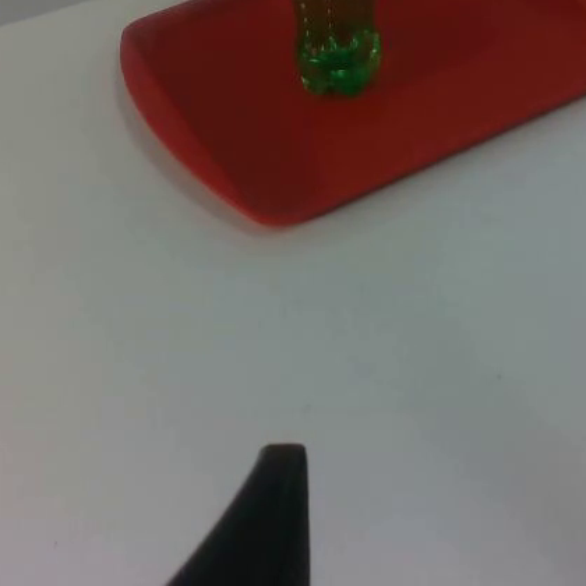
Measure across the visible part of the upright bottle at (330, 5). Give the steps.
True span ≈ 5.4 cm
Endpoints: (293, 7), (374, 4)
Span in the image = √((374 - 293)² + (7 - 4)²) = 81 px
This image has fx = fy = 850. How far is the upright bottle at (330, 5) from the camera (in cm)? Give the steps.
Depth = focal length · true span / span in the image = 850 · 5.4 / 81 = 56.7 cm
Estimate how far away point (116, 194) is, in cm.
57.1
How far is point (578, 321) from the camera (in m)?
0.484
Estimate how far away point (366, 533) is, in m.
0.410
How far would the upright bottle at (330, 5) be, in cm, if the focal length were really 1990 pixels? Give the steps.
Depth = focal length · true span / span in the image = 1990 · 5.4 / 81 = 132.7 cm
